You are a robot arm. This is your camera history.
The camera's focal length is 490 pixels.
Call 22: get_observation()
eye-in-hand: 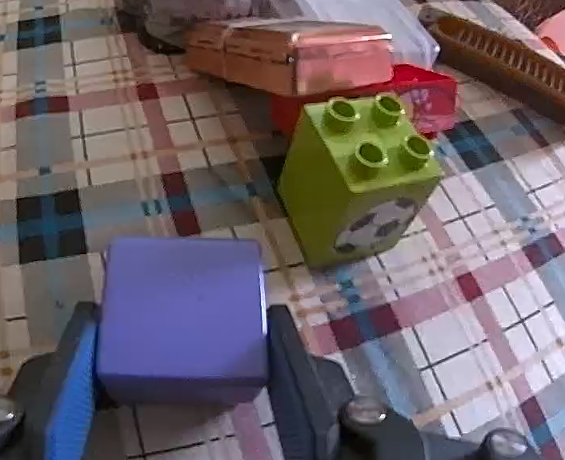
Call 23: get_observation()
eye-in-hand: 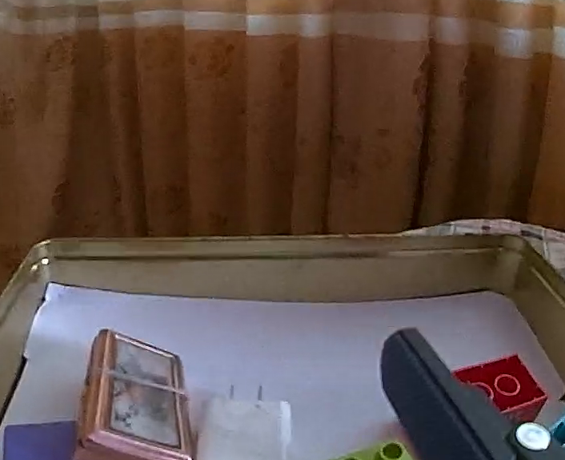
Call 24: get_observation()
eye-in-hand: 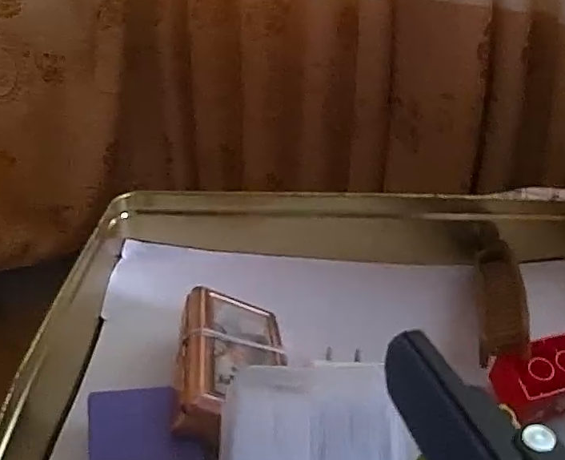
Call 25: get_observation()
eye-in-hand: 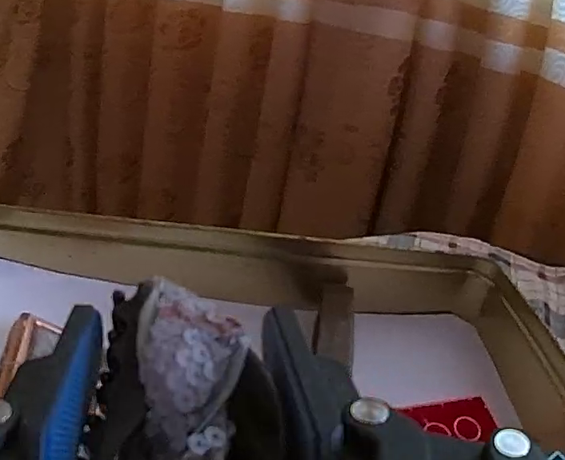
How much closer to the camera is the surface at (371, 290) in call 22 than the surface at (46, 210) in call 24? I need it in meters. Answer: 0.833 m
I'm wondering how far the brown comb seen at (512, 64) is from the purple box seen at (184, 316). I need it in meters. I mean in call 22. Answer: 0.200 m
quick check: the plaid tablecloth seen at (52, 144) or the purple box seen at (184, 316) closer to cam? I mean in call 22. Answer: the purple box
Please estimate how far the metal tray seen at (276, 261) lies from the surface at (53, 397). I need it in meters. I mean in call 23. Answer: 0.137 m
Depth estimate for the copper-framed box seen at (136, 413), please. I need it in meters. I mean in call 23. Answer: 0.168 m
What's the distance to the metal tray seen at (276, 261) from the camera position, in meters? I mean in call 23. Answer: 0.270 m
